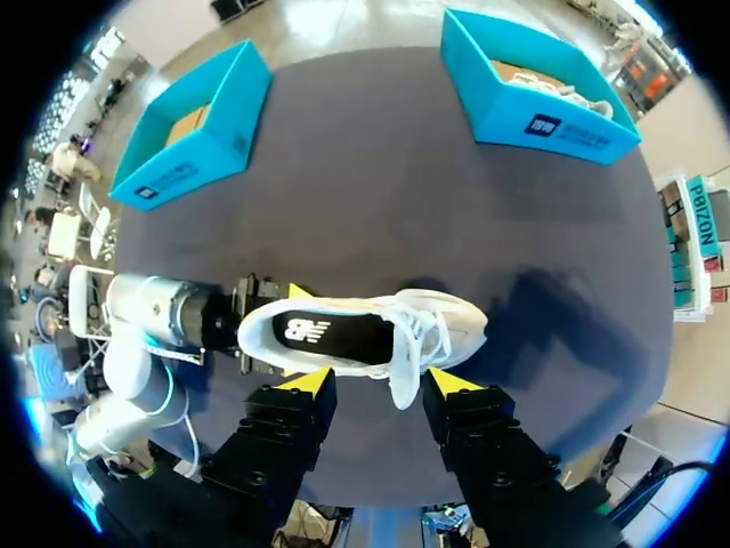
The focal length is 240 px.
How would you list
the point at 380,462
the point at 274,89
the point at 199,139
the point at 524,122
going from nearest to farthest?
the point at 199,139 < the point at 524,122 < the point at 380,462 < the point at 274,89

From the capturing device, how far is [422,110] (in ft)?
1.132

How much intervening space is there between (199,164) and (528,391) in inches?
26.41

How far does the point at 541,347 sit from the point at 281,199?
475mm

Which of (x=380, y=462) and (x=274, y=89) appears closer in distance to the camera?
(x=380, y=462)

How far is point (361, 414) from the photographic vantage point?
12.37 inches

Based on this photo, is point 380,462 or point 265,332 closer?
point 265,332

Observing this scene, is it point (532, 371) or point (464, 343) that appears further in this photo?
point (532, 371)

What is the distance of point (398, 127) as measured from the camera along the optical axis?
345 mm

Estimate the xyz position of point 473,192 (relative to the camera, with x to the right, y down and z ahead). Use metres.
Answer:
(0.141, -0.134, 0.329)

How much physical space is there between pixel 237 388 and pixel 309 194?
34.5cm

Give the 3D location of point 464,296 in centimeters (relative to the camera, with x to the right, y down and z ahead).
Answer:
(11.6, 2.1, 31.9)

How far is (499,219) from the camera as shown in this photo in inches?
12.74

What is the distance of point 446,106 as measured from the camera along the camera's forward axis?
343 mm

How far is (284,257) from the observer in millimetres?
339

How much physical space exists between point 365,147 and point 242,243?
254 millimetres

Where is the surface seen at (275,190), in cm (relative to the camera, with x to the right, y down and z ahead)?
(-17.4, -14.9, 34.9)

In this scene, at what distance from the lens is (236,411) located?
324 millimetres

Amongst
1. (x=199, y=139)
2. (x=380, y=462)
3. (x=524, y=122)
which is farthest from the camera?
(x=380, y=462)

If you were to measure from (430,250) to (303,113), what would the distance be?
352 mm

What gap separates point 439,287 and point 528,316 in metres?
0.150

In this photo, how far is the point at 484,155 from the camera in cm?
33.1

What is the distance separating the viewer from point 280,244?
1.117 ft
